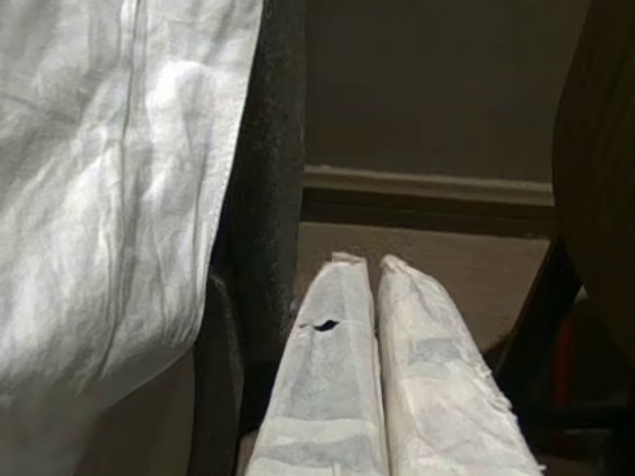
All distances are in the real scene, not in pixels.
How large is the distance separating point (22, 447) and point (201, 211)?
9.5cm

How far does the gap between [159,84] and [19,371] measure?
0.114m

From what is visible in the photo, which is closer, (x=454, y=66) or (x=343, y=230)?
(x=454, y=66)

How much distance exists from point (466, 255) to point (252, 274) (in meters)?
0.477

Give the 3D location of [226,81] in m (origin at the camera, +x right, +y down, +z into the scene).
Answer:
(-0.030, -0.051, 0.286)

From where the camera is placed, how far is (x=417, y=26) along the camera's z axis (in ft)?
2.470

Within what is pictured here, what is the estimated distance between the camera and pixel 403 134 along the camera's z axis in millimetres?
868

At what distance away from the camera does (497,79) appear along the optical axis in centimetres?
79.5

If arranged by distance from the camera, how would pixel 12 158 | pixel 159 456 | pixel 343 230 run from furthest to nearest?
pixel 343 230
pixel 159 456
pixel 12 158

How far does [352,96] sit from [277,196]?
305 mm

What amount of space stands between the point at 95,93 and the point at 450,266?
2.556ft

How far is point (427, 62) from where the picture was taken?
0.787 m

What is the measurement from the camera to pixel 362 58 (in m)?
0.787

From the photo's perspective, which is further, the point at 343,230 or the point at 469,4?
the point at 343,230

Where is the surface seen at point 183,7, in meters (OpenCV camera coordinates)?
(-0.042, -0.072, 0.277)

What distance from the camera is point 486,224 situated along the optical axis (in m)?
1.007

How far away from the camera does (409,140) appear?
87.5 cm

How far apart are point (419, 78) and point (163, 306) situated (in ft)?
1.946

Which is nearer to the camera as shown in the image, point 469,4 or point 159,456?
point 159,456

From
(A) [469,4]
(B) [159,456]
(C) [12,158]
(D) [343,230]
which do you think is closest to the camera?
(C) [12,158]

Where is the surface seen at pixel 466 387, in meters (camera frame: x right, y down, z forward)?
(0.018, 0.018, 0.103)

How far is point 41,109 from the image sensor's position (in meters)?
0.233

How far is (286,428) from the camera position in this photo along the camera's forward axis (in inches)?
3.70
